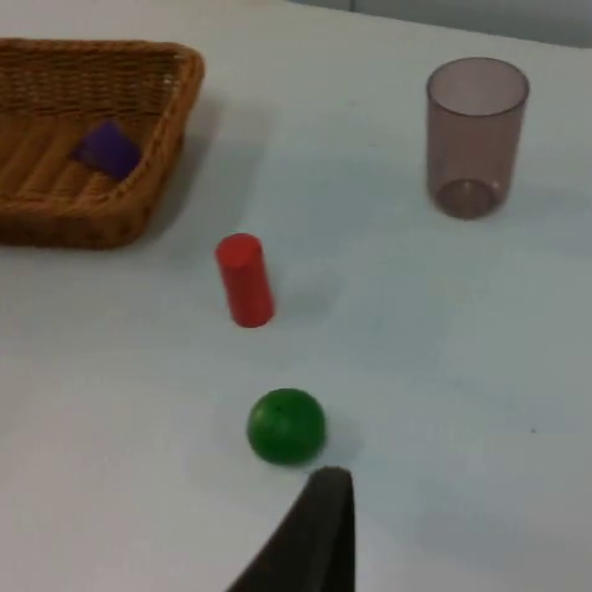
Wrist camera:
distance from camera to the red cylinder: 46.0 cm
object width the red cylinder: 2.6 cm
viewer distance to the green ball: 40.7 cm
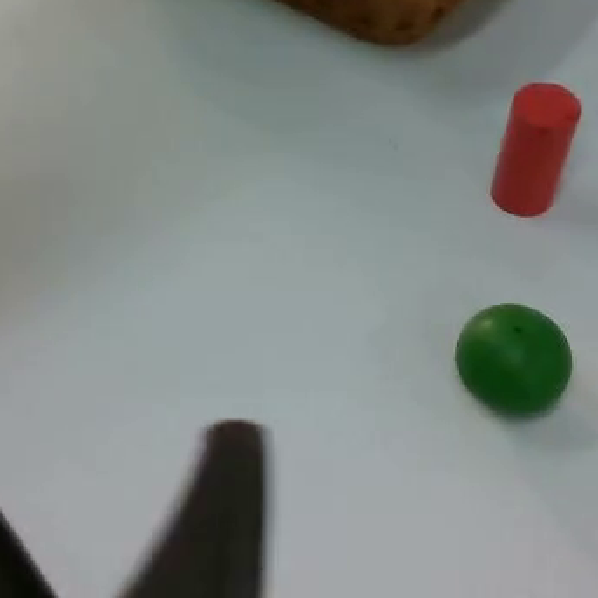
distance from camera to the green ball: 41.0 cm
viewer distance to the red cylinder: 46.4 cm
